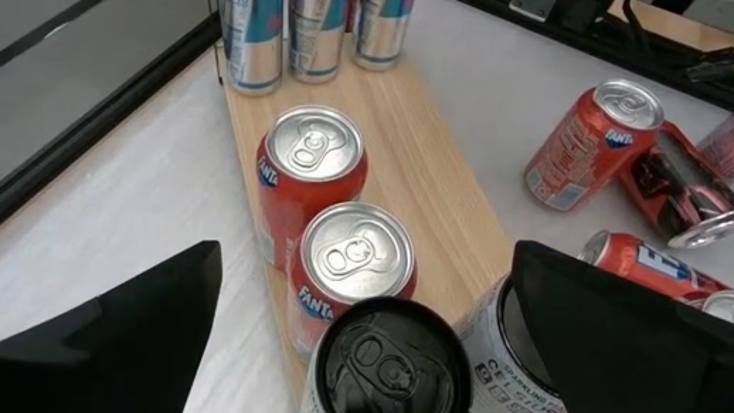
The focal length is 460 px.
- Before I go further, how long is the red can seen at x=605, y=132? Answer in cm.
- 12.6 centimetres
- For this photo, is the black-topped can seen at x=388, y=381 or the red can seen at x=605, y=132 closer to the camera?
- the black-topped can
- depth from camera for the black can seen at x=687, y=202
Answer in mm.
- 398 millimetres
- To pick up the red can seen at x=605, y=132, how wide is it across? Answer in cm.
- 6.1 centimetres
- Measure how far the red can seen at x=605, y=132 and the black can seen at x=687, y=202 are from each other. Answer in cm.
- 12.0 centimetres
